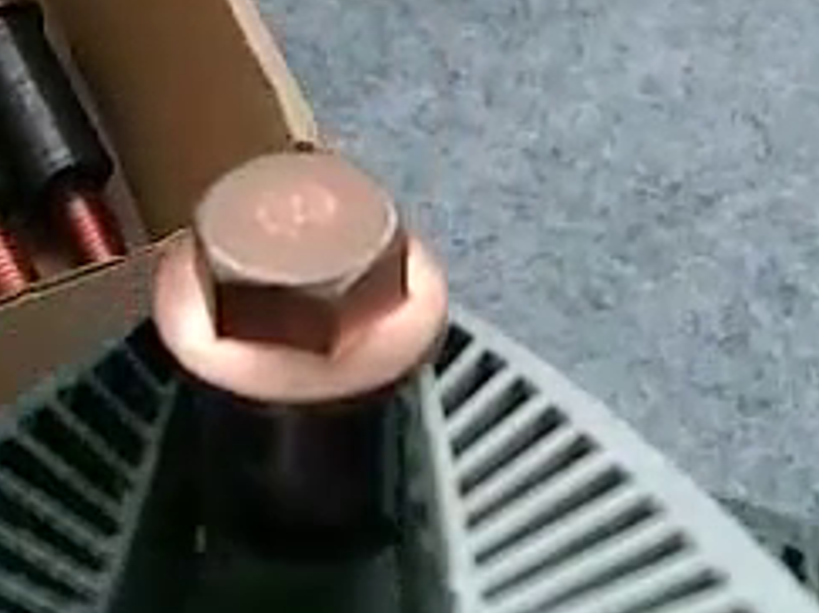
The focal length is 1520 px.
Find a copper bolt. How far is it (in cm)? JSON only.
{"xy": [298, 294], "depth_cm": 10.7}
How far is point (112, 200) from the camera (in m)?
0.279
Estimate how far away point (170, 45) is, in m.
0.254
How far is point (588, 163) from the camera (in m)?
0.329
